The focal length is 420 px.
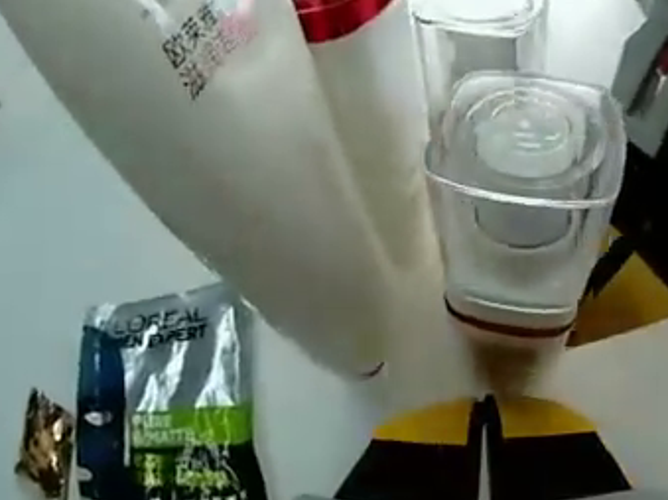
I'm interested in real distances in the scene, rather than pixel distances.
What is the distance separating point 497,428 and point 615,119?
2.87 inches

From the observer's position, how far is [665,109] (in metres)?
0.080

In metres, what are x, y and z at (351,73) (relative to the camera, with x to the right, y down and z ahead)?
(0.003, -0.040, 0.091)

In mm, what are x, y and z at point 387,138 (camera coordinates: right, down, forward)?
(13, -29, 107)

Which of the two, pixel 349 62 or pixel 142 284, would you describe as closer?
pixel 349 62

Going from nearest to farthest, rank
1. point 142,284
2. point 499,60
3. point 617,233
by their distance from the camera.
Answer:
point 499,60 < point 617,233 < point 142,284

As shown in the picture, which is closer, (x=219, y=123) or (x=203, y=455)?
(x=219, y=123)

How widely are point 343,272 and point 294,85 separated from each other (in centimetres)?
4.3

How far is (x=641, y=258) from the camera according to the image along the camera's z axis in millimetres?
88

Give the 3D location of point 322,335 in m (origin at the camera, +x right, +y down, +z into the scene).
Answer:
(-0.004, 0.022, 0.106)

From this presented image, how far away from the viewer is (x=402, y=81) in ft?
0.330

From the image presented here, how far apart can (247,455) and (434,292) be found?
0.109m

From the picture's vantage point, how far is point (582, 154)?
6.0cm

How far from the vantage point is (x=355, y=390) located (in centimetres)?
16.4

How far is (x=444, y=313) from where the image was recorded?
0.170 metres

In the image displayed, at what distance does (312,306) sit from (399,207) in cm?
4.8

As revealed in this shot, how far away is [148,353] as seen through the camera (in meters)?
0.201

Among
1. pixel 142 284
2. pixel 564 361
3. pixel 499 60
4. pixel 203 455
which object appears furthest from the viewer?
pixel 142 284

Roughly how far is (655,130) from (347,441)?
0.496 feet

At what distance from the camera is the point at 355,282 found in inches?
4.01

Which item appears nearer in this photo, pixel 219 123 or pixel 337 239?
pixel 219 123

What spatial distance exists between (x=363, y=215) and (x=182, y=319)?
0.140m

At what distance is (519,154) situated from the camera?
6.4cm
